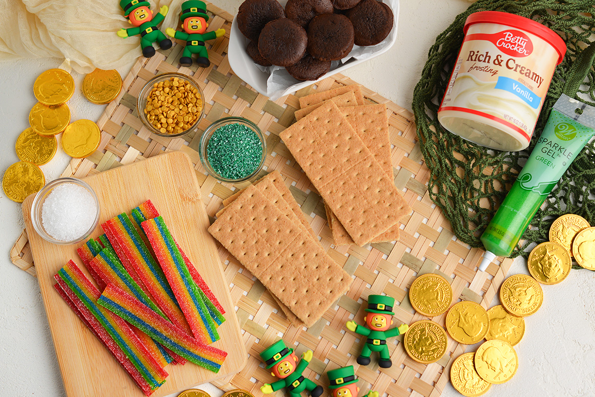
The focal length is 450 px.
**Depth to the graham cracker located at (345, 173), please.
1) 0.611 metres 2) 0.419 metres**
2

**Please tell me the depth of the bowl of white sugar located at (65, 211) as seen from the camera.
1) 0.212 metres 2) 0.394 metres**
2

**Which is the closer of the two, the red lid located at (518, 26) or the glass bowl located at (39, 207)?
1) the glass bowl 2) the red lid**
2

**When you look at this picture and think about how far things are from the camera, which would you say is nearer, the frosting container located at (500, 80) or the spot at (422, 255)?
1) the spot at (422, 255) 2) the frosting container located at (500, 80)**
2

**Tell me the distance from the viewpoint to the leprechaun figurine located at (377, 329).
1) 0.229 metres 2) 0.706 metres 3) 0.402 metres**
3

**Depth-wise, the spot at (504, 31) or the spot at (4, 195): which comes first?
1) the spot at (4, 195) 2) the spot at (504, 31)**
2

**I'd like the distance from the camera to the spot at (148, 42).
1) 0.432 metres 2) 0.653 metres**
1

